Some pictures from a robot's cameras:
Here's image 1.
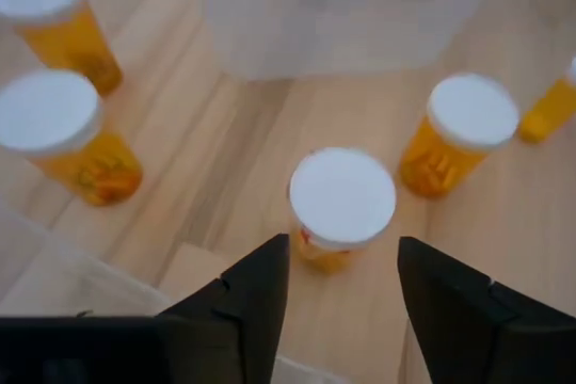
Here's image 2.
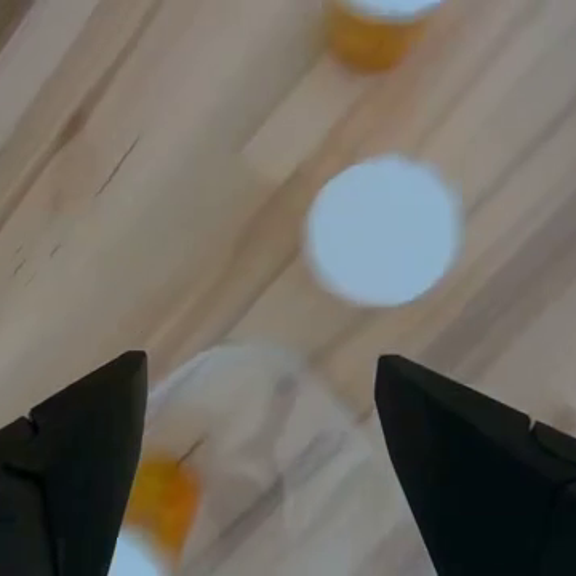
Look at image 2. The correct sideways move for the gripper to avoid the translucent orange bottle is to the left.
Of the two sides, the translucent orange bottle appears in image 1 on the left.
